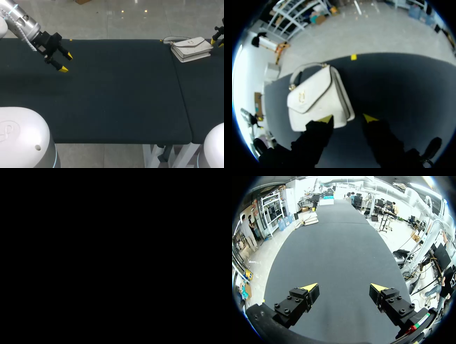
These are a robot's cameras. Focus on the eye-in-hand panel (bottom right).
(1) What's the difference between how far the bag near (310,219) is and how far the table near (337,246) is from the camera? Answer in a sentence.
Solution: The front-to-back separation from the table near (337,246) back to the bag near (310,219) is 14.9cm.
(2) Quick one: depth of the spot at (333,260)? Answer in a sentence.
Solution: The distance between the lens and the spot at (333,260) is 32.3cm.
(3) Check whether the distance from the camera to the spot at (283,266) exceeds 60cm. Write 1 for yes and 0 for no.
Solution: 0
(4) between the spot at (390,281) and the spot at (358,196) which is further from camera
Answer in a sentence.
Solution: In this photo, of the spot at (390,281) and the spot at (358,196), the more distant one is the spot at (358,196).
